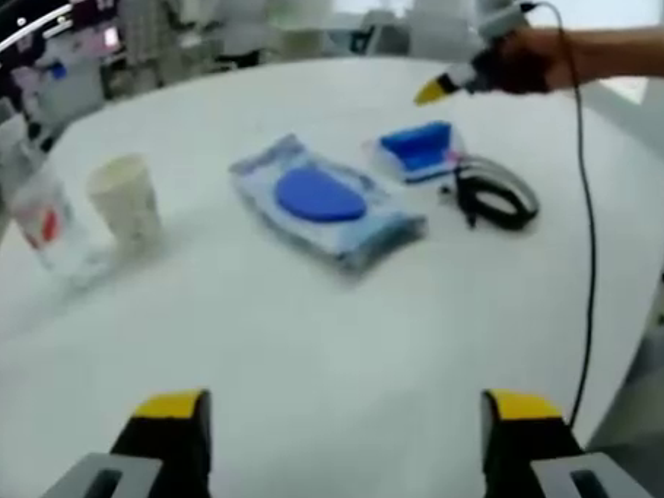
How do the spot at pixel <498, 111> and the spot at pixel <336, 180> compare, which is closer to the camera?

the spot at pixel <336, 180>

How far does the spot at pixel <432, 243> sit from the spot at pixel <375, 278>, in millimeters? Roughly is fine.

76 mm

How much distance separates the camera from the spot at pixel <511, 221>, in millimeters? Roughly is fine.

300 mm

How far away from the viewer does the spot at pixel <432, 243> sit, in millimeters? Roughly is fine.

288 mm

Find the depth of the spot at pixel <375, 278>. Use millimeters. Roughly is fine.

255 mm

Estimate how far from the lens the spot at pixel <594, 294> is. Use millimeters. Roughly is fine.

241 mm

